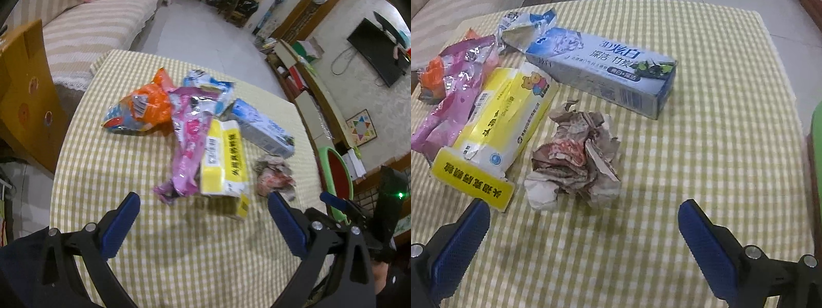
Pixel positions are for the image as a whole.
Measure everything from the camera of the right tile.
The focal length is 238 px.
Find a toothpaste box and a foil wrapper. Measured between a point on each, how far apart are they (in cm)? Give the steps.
Toothpaste box: pixel (603, 71), depth ~ 19.9 cm
Foil wrapper: pixel (454, 99), depth ~ 21.8 cm
Offset across the image ~ 15.1 cm
Depth offset = 21.8 - 19.9 = 1.9 cm
Total distance = sqrt(offset across the image**2 + depth offset**2) = sqrt(15.1**2 + 1.9**2) = 15.2 cm
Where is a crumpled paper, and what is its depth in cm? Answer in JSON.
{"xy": [574, 161], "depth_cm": 15.5}
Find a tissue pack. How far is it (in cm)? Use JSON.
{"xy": [498, 127], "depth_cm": 19.8}
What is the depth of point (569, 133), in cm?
16.4
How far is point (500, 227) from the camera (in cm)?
19.0
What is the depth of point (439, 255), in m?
0.06
